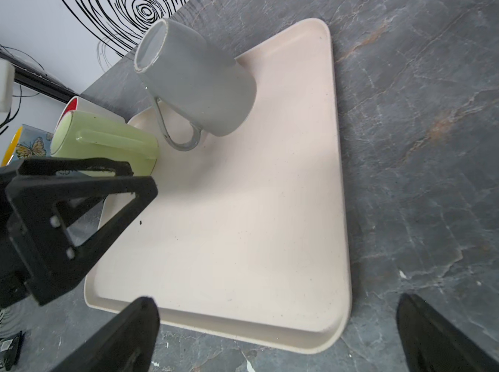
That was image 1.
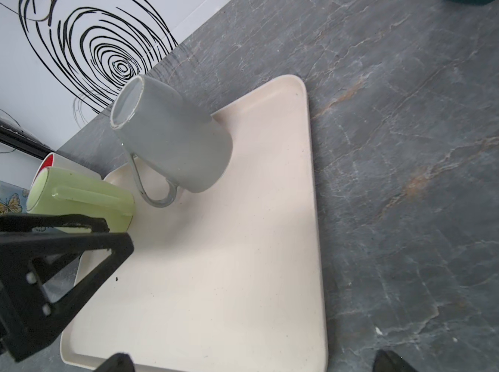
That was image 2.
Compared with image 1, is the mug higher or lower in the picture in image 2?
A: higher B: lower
B
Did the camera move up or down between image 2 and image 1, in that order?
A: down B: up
A
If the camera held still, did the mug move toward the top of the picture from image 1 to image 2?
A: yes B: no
B
